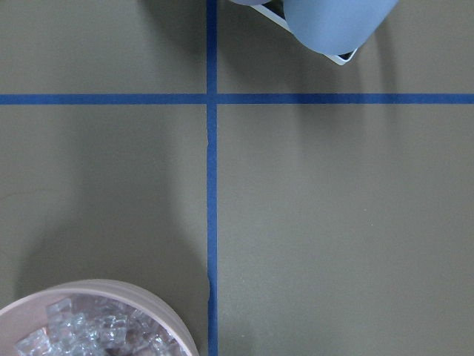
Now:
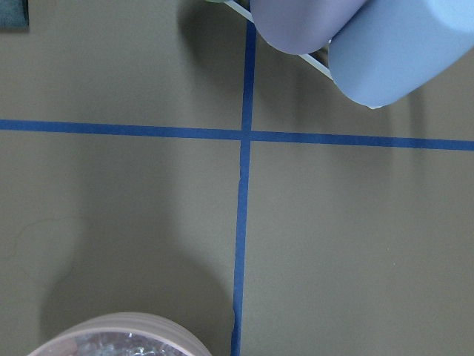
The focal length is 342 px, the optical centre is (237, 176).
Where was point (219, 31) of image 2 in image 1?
out of view
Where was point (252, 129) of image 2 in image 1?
[218, 92]
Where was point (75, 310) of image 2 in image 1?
[51, 283]
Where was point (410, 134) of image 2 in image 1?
[382, 89]
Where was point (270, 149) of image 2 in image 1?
[237, 112]
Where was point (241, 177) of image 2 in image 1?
[209, 142]
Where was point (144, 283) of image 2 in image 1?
[117, 254]
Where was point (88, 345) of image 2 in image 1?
[60, 314]
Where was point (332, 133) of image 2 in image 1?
[300, 92]
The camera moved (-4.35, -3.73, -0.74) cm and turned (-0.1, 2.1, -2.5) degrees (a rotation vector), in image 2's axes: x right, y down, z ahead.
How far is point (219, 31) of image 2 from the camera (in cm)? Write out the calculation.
In image 1: out of view, so can't triangulate
Depth ~ 33.9 cm
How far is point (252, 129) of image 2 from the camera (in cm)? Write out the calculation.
In image 1: (218, 92)
Lens distortion: small
Corrected for the turn = (218, 92) rotated by (0.1, -2.1, 2.5) degrees = (209, 90)
Parallax in x = 209 - 252 = -43 px
Pixels from centre = 209 - 237 = -28 px
Depth = (focal length * move right - pixels from centre * move ahead) / parallax = (342 * (-4.35) - (-28) * (-0.74)) / (-43) = (-1487.7 - 20.72) / (-43) = -1508.42 / (-43) = 35.1 cm
